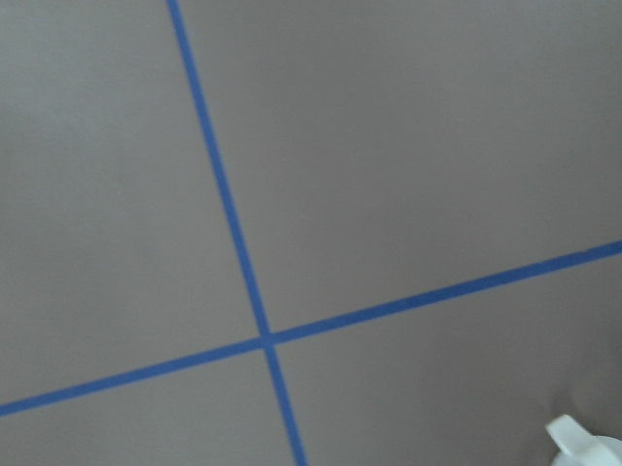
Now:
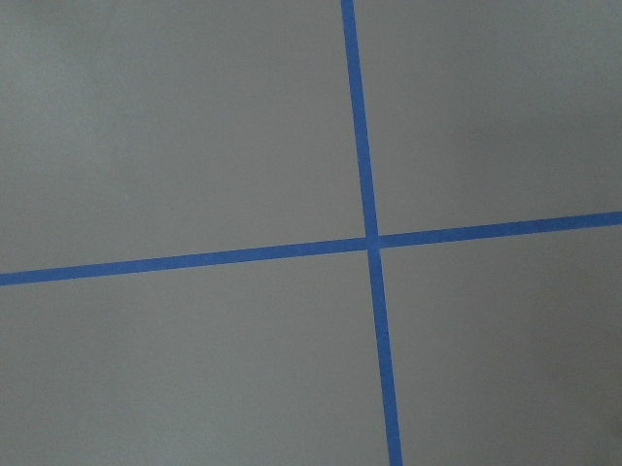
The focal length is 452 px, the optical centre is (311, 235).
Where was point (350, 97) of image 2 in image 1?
[225, 212]
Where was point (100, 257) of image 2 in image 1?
[35, 390]
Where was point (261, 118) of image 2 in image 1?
[152, 244]
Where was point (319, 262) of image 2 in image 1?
[223, 366]
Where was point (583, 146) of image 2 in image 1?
[438, 222]
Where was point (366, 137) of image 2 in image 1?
[245, 245]
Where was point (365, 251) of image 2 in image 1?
[262, 350]
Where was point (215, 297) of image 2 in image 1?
[138, 411]
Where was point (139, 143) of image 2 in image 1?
[51, 282]
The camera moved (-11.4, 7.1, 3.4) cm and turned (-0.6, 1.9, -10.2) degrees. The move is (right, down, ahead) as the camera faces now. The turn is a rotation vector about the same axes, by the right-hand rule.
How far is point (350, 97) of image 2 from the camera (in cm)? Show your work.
In image 1: (225, 212)
Lens distortion: small
Corrected for the turn = (225, 212) rotated by (0.6, -1.9, 10.2) degrees = (215, 191)
Shift in x = 215 - 350 = -135 px
Pixels from centre = 215 - 311 = -96 px
Depth = (focal length * move right - pixels from centre * move ahead) / shift = (452 * (-11.4) - (-96) * 3.4) / (-135) = (-5152.8 - (-326.4)) / (-135) = -4826.4 / (-135) = 35.8 cm
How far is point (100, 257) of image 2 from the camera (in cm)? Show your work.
In image 1: (35, 390)
Lens distortion: small
Corrected for the turn = (35, 390) rotated by (0.6, -1.9, 10.2) degrees = (-8, 335)
Shift in x = -8 - 100 = -108 px
Pixels from centre = -8 - 311 = -319 px
Depth = (focal length * move right - pixels from centre * move ahead) / shift = (452 * (-11.4) - (-319) * 3.4) / (-108) = (-5152.8 - (-1084.6)) / (-108) = -4068.2 / (-108) = 37.7 cm
